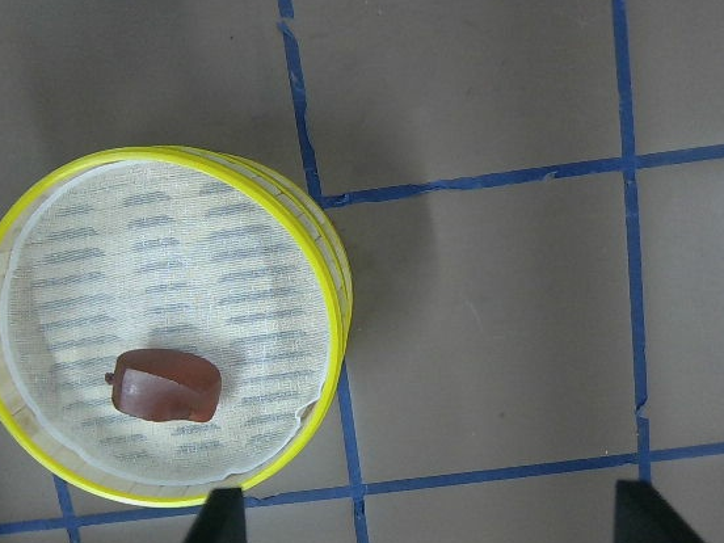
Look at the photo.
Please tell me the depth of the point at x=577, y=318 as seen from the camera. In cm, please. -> about 47.5 centimetres
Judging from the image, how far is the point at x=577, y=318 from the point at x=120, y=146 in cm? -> about 37.6 centimetres
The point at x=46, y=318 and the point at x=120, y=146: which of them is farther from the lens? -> the point at x=120, y=146
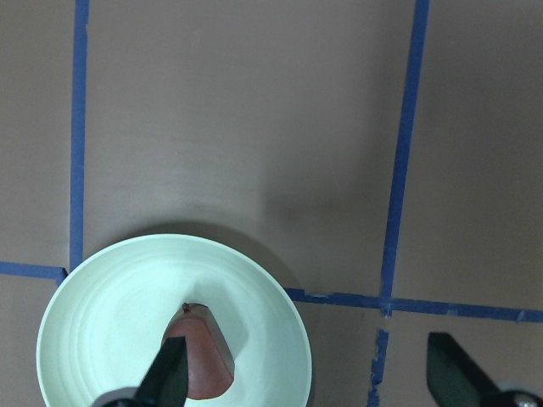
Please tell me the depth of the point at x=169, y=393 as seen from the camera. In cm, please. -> about 12.2 centimetres
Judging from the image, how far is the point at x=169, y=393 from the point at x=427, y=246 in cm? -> about 23.3 centimetres
